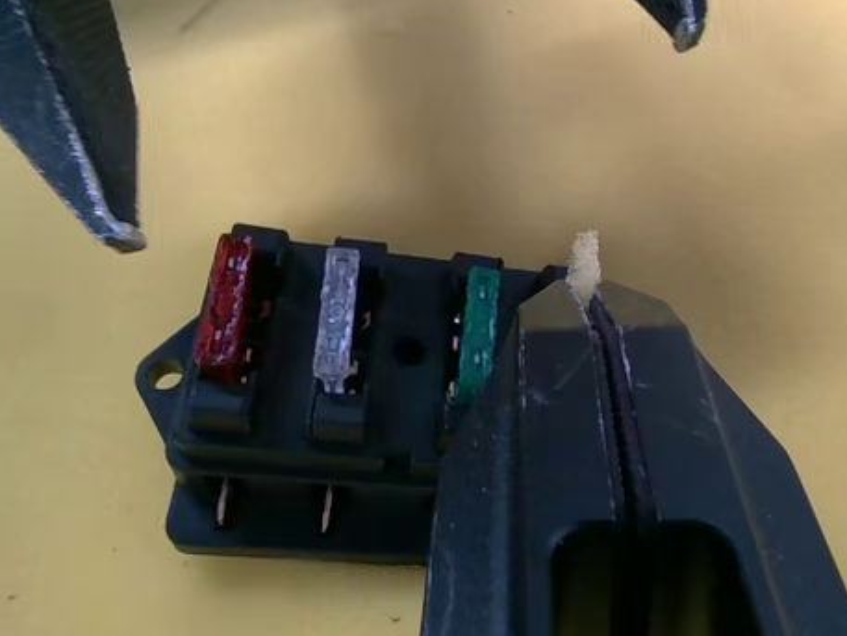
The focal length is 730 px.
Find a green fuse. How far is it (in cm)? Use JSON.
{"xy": [479, 319], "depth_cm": 10.7}
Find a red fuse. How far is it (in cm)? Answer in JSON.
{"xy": [219, 353], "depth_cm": 10.1}
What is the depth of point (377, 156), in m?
0.158
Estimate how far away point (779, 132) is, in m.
0.152
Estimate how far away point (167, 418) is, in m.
0.112
